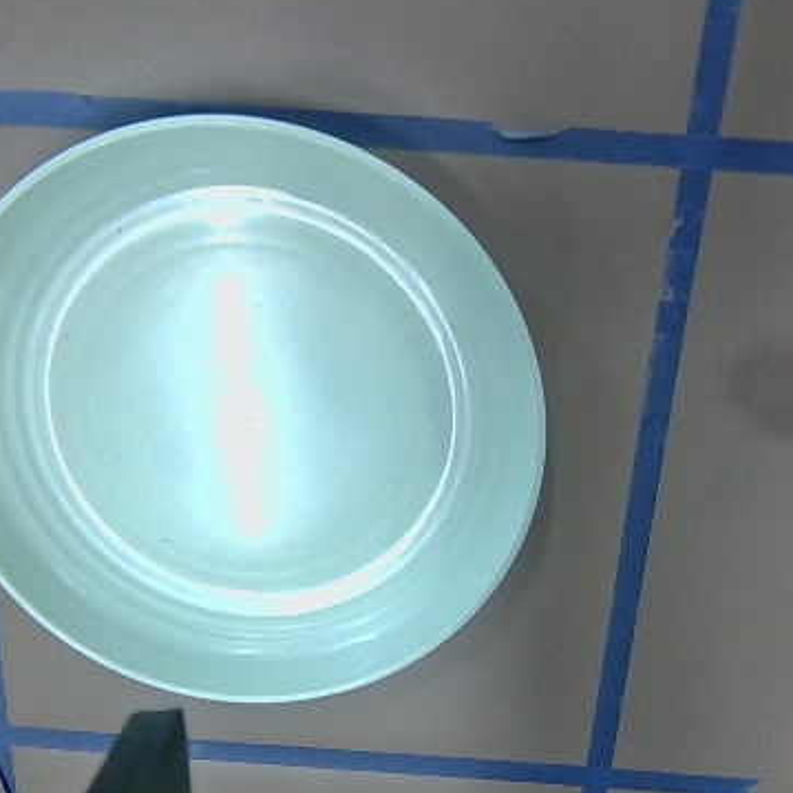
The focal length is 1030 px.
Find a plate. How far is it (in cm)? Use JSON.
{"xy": [239, 423], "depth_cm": 34.7}
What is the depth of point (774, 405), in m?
0.34
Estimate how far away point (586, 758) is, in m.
0.40
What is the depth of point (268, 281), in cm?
32.8
